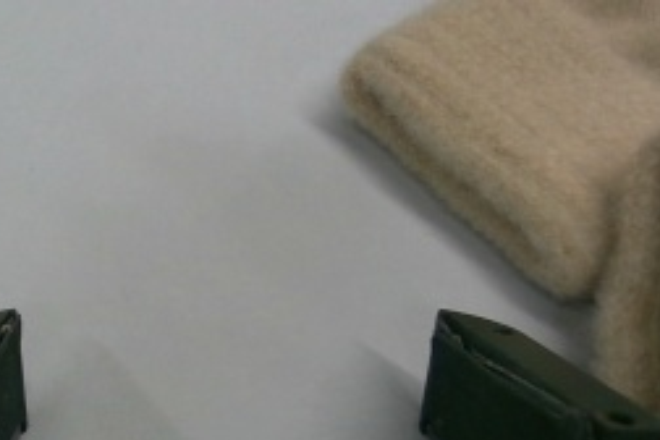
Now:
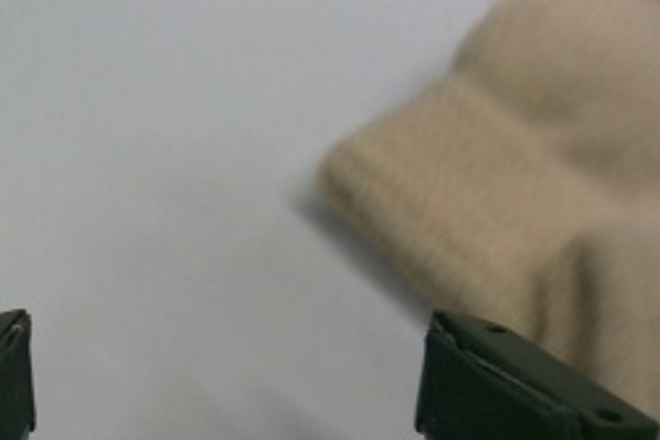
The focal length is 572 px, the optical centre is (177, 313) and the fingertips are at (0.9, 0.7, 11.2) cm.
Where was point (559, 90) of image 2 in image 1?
out of view
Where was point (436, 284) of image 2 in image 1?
[482, 196]
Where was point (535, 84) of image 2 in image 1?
out of view
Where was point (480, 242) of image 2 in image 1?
[537, 146]
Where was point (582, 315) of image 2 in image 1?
out of view
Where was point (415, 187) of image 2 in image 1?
[458, 86]
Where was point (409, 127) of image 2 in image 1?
[452, 19]
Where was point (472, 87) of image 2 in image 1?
out of view
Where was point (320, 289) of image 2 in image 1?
[344, 207]
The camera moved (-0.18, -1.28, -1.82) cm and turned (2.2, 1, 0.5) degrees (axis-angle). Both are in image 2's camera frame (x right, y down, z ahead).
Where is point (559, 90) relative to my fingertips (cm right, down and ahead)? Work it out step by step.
Same point in image 1: out of view, so can't triangulate
Depth: about 15.0 cm
Right of the camera = (x - centre x) * depth / focal length = (559 - 177) * 15.0 / 572 = 10.0 cm
Down from the camera = (y - centre y) * depth / focal length = (90 - 313) * 15.0 / 572 = -5.8 cm
Offset = (right, down, depth) - fingertips = (10.0, -5.8, 15.0) - (0.9, 0.7, 11.2) = (9.1, -6.5, 3.8) cm
Is that point where the fingertips would close? no
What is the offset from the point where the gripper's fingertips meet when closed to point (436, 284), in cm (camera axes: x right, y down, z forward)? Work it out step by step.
Same point in image 1: (482, 196)
Lens distortion: small
Corrected for the turn = (482, 196) rotated by (-2.2, -1, -0.5) degrees = (466, 217)
Shift in y = 217 - 284 = -67 px
Pixels from centre = 217 - 313 = -96 px
Depth = (focal length * move down - pixels from centre * move ahead) / shift = (572 * (-1.28) - (-96) * (-1.82)) / (-67) = (-732.16 - 174.72) / (-67) = -906.88 / (-67) = 13.5 cm
Right of the camera = (x - centre x) * depth / focal length = (436 - 177) * 13.5 / 572 = 6.1 cm
Down from the camera = (y - centre y) * depth / focal length = (284 - 313) * 13.5 / 572 = -0.7 cm
Offset = (right, down, depth) - fingertips = (6.1, -0.7, 13.5) - (0.9, 0.7, 11.2) = (5.2, -1.4, 2.3) cm
Is that point where the fingertips would close? no
